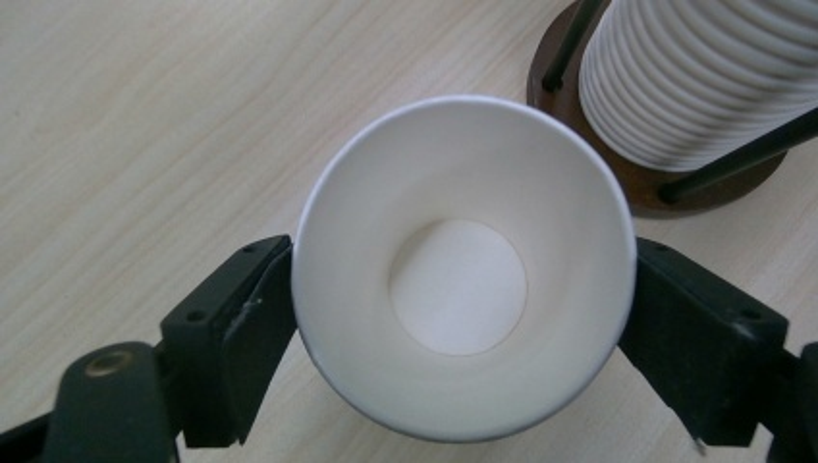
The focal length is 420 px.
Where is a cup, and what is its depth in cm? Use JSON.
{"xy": [463, 255], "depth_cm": 14.0}
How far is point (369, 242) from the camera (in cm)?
11.6
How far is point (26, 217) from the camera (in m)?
0.172
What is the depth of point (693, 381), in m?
0.070
